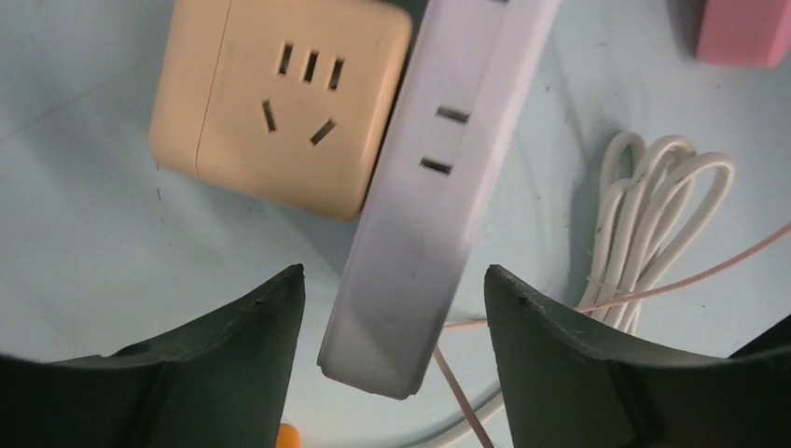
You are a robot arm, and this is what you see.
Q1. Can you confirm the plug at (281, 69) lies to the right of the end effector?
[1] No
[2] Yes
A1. 1

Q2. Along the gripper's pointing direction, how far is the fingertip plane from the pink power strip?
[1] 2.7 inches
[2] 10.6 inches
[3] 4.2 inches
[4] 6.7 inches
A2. 3

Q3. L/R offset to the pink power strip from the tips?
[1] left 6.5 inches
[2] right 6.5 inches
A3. 2

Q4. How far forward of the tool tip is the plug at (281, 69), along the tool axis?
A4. 0.4 inches

